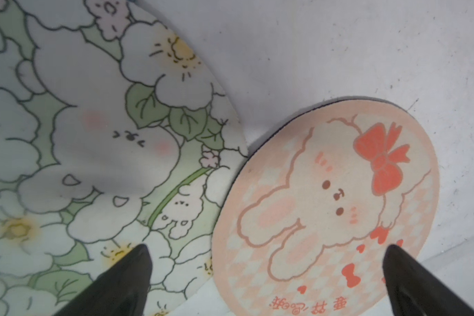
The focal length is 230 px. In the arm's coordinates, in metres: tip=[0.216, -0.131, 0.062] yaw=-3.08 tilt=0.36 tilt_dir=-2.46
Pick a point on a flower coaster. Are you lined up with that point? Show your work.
Flower coaster: at (52, 137)
Spot straight below the gripper: (250, 200)
Error right in the picture ≈ -0.085 m
Error up in the picture ≈ 0.043 m
Picture right, in the arm's axes = (cos(yaw), sin(yaw)) = (cos(-3.08), sin(-3.08)) = (-0.998, -0.062)
Picture up, in the arm's axes = (-sin(yaw), cos(yaw)) = (0.062, -0.998)
Move = error right * picture right + error up * picture up = -0.085 * (-0.998, -0.062) + 0.043 * (0.062, -0.998) = (0.087, -0.038) m
Target = tip + move = (0.216, -0.131) + (0.087, -0.038) = (0.303, -0.169) m
Length of the move = sqrt(0.087^2 + (-0.038)^2) = 0.095 m
Lined up (within 0.02 m)? 0.095 >= 0.02, so no
